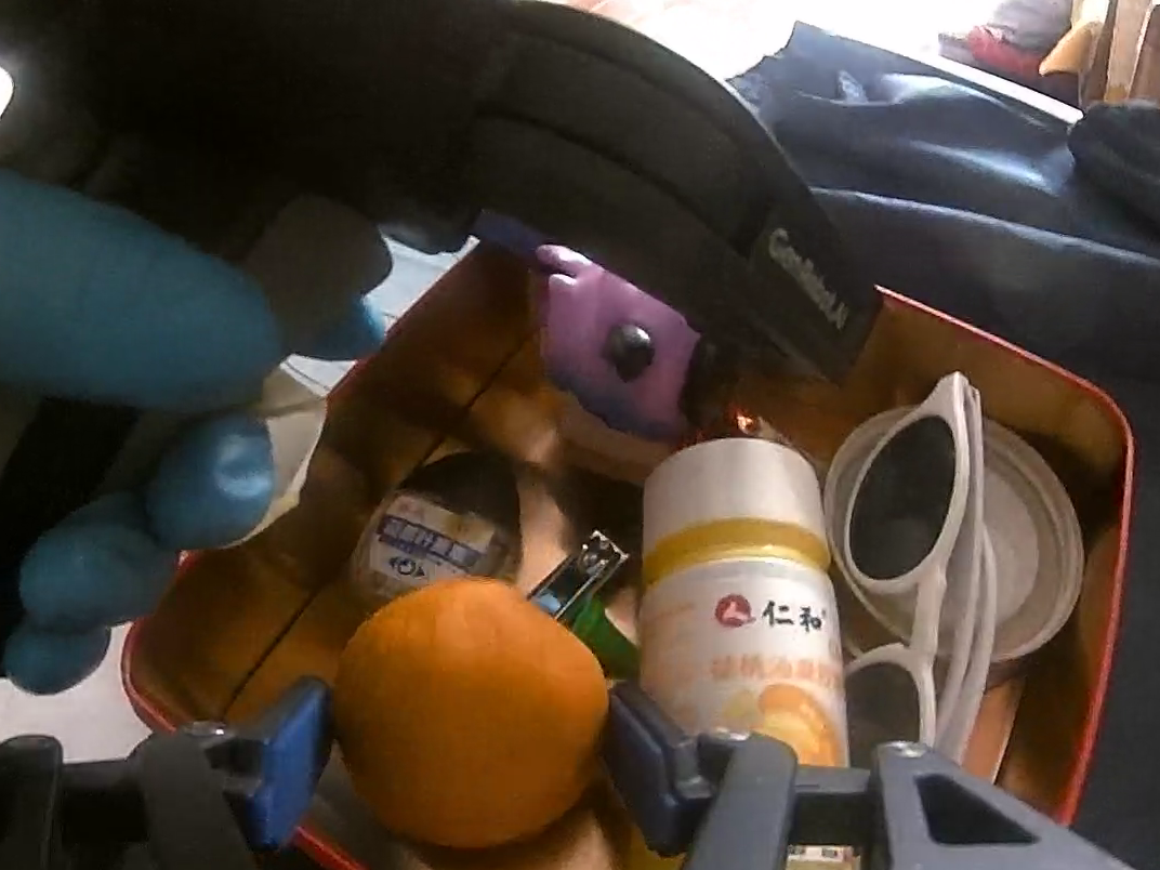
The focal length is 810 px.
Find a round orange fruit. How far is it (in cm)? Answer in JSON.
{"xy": [466, 706], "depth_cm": 11.5}
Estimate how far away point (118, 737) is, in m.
0.212
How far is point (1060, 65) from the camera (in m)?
1.261
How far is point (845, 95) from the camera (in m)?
0.342
